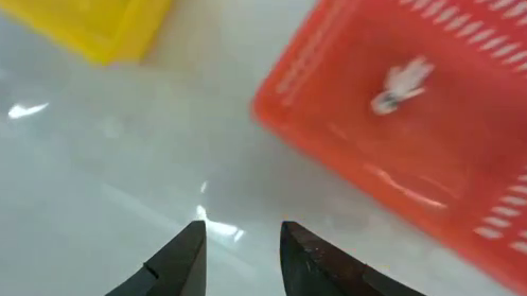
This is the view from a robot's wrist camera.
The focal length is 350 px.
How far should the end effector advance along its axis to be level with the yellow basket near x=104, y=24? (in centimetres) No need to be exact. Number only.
15
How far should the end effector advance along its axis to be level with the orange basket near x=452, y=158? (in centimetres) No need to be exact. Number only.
10
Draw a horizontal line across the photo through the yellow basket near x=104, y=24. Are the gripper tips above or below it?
below
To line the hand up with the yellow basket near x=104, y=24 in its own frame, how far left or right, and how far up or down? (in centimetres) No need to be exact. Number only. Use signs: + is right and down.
-9, -7
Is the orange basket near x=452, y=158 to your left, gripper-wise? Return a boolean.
false
